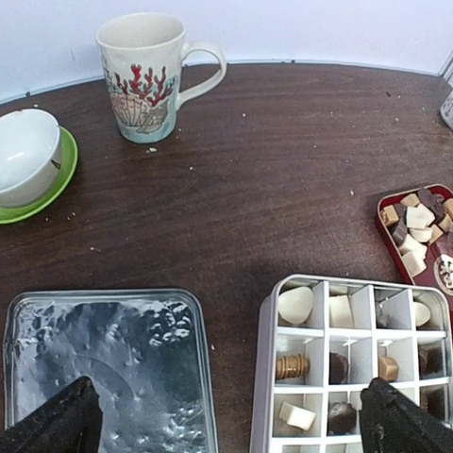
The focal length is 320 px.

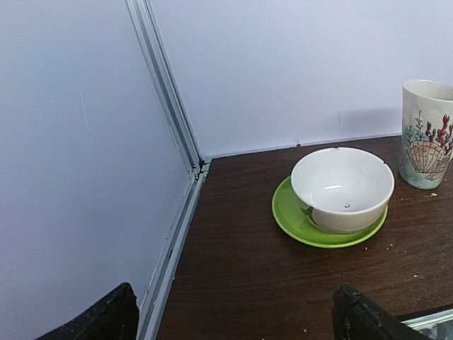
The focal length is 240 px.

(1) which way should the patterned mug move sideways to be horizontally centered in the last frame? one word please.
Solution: left
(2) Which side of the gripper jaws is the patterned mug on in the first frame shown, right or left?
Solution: left
